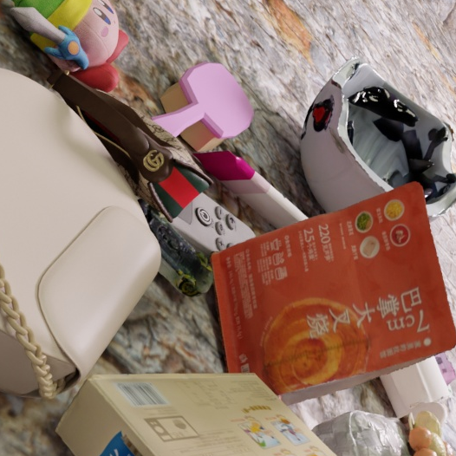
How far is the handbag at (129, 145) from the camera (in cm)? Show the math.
Opposite edges: (54, 70), (181, 211)
Real size ~ 16.2 cm
Size in the image = sqrt((181 - 54)**2 + (211 - 70)**2) = 190 px
Focal length ~ 800 px
Distance from the camera = focal length * real size / size in the image = 800 * 16.2 / 190 = 68.2 cm
